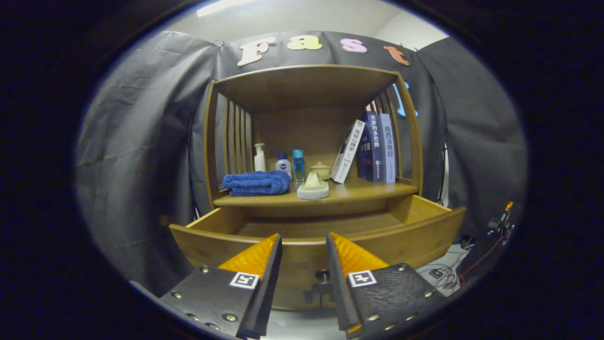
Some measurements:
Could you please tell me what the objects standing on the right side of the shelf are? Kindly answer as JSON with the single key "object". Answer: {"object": "books"}
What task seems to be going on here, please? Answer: The gripper seems to be opening or closing the drawer, or getting ready to put something in it or take something out.
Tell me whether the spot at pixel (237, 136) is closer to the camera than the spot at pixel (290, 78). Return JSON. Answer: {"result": false}
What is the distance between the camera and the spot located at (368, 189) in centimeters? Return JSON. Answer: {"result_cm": 37.9}
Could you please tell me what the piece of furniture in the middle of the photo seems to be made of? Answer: It seems to be made of wood.
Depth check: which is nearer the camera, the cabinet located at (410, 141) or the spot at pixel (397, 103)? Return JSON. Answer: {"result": "cabinet located at (410, 141)"}
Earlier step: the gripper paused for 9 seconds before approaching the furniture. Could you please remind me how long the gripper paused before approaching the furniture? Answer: The gripper paused for 9 seconds.
